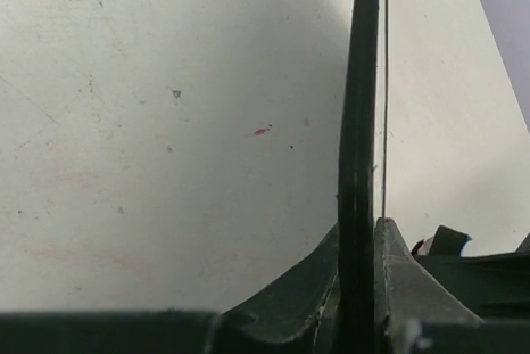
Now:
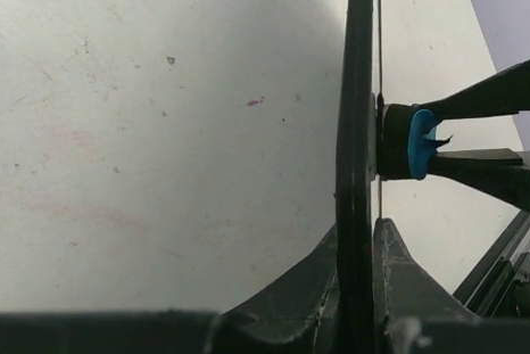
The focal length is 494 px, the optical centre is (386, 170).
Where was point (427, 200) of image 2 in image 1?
[438, 219]
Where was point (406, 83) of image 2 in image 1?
[416, 100]
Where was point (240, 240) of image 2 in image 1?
[247, 274]
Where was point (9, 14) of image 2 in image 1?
[13, 58]
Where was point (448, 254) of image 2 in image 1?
hidden
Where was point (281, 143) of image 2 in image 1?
[289, 171]
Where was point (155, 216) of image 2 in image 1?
[160, 255]
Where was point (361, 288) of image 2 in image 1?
on the gripper
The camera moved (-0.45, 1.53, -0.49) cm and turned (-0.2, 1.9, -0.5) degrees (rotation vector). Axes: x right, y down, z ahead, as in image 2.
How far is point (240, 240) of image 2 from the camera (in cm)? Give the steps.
Same point in image 1: (247, 274)
Lens distortion: small
Corrected for the turn = (247, 274) rotated by (0.2, -1.9, 0.5) degrees = (228, 272)
Disparity in y = 272 − 240 = 32 px
Pixels from centre = 272 − 170 = 102 px
Depth = (focal length × move down − pixels from centre × move ahead) ÷ disparity = (494 × 1.53 − 102 × (-0.49)) ÷ 32 = (755.82 − (-49.98)) ÷ 32 = 805.8 ÷ 32 = 25.2 cm
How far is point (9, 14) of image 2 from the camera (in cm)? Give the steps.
Same point in image 1: (13, 58)
Lens distortion: too large to triangulate
Depth by eye ≈ 19.2 cm
